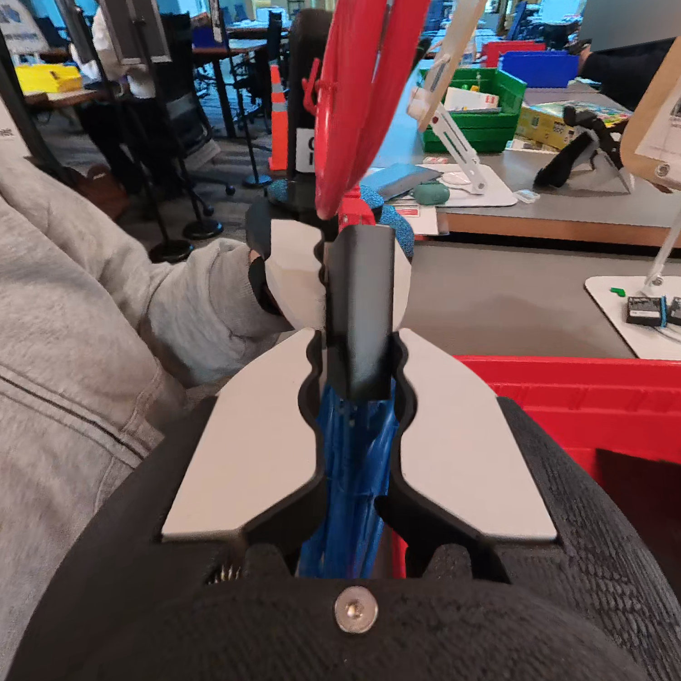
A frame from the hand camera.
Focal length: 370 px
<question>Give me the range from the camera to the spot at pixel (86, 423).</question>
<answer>Approximately 8.4 in.</answer>
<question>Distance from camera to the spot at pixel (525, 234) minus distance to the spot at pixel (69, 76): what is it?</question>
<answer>Approximately -61.7 in.</answer>
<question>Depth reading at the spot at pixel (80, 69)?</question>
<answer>Approximately 87.7 in.</answer>
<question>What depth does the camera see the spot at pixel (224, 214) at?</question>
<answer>Approximately 103.2 in.</answer>
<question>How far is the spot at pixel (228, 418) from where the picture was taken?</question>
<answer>Approximately 3.5 in.</answer>
